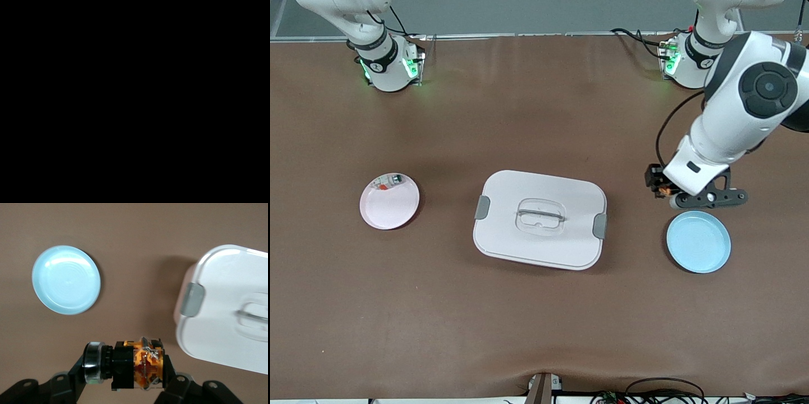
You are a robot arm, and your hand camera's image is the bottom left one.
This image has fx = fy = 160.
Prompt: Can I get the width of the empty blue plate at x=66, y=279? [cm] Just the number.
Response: 18.9

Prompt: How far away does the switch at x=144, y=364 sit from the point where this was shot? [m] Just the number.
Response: 0.131

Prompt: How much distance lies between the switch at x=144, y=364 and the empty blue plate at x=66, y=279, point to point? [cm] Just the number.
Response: 39.1

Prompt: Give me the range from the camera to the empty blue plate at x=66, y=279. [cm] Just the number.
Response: 44.7

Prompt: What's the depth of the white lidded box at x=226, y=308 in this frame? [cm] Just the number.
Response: 31.6

